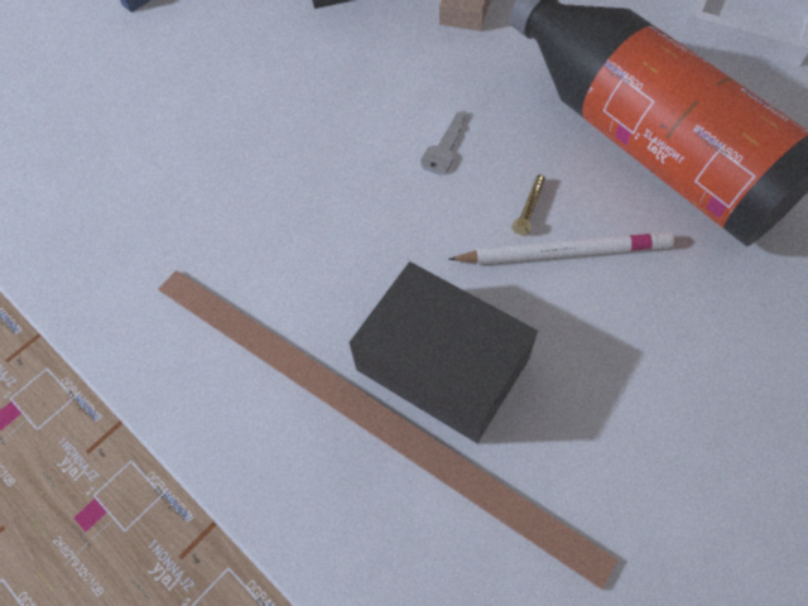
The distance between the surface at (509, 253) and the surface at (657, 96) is 11 cm.
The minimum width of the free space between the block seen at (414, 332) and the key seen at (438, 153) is 8 cm.
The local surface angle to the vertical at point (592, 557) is 90 deg.
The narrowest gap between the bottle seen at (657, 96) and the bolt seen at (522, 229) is 4 cm.
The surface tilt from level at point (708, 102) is 16 deg.
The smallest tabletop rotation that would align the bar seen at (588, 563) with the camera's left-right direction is 35 deg.
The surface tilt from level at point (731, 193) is 69 deg.
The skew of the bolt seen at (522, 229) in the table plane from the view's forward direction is 26 deg.
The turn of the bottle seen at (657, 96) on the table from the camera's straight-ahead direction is 35 deg.
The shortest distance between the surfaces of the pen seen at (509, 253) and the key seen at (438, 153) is 6 cm.
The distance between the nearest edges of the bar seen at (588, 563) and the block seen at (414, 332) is 1 cm.
